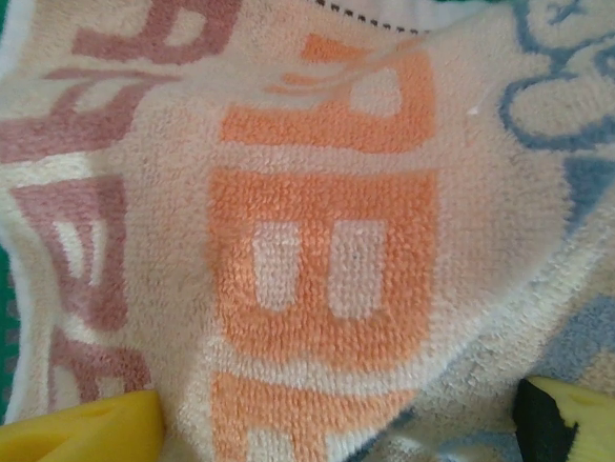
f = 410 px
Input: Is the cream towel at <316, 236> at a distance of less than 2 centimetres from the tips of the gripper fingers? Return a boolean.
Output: False
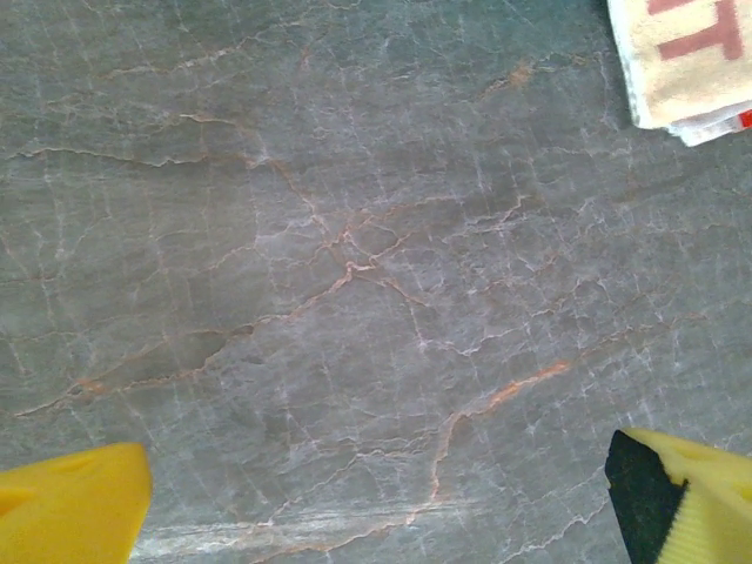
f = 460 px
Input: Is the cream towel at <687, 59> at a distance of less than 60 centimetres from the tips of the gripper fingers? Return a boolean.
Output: True
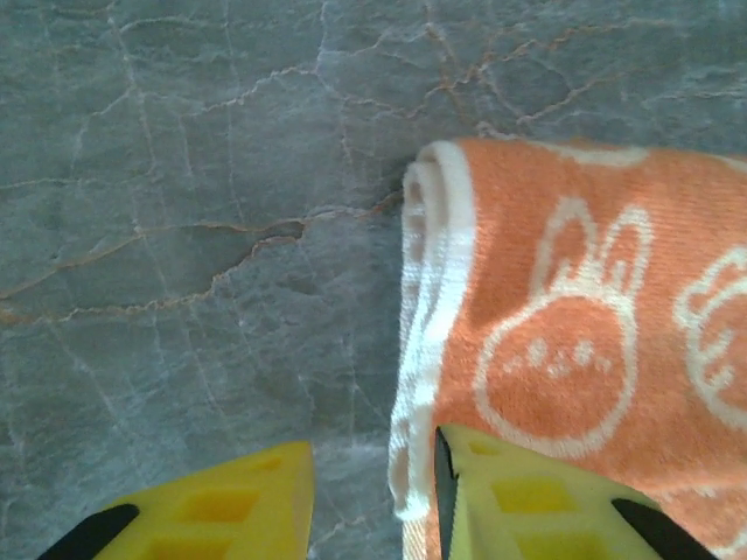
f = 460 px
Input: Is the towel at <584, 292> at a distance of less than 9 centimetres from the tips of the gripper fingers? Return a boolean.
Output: True
